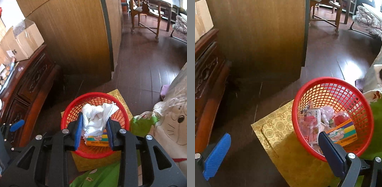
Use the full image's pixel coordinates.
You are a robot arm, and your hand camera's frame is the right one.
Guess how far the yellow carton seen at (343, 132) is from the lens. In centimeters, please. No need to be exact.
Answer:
Roughly 24 cm from the viewpoint.
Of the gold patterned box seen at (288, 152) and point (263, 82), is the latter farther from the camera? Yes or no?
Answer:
Yes.
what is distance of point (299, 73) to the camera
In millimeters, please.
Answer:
Approximately 707 mm.
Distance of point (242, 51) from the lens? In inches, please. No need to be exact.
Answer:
The depth is 22 in.
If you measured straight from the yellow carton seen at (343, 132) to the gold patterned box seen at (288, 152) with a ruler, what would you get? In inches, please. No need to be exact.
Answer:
Looks like 8 in.
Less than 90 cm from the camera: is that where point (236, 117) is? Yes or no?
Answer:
Yes.
